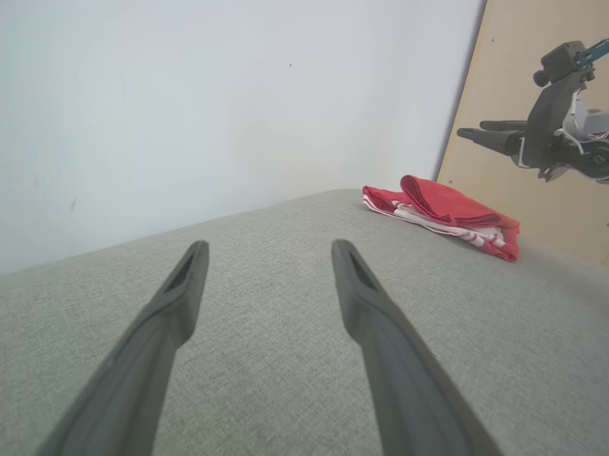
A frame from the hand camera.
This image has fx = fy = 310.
What's the camera depth reading for pixel x=321, y=152? Answer in centimeters.
Approximately 72.7 centimeters.
Could you estimate how far pixel x=190, y=299 is from the camera? Answer in centimeters.
7.9 centimeters, roughly.
Which one's further back, pixel x=277, y=301 or pixel x=399, y=128?
Pixel x=399, y=128 is the farther one.
How much distance separates the camera from pixel x=87, y=255? Answer in centimeters.
The depth is 24.3 centimeters.
